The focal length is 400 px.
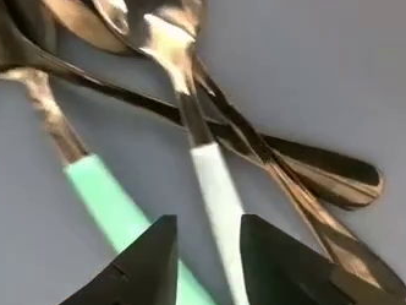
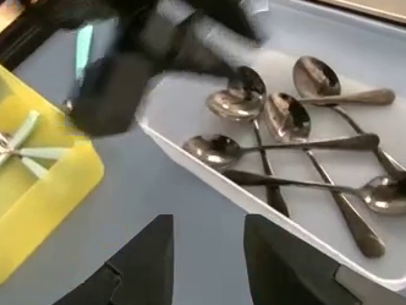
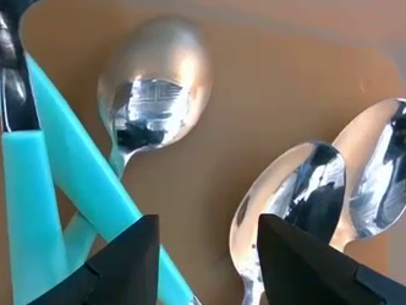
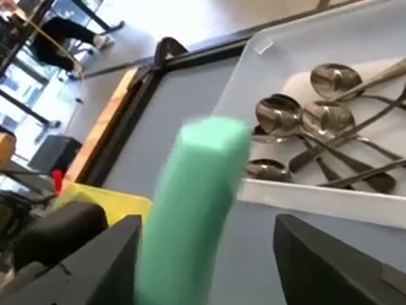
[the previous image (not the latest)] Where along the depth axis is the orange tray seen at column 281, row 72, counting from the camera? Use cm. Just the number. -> 16.9
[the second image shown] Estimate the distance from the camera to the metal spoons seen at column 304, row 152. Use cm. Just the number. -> 36.6
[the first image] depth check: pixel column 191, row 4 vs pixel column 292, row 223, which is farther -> pixel column 292, row 223
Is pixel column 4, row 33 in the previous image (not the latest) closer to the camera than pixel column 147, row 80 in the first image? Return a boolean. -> True
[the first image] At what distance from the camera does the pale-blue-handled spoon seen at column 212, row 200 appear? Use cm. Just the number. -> 12.8
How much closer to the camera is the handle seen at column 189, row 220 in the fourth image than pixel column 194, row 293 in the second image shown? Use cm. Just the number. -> 23.7
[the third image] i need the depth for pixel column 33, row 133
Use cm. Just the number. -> 9.8
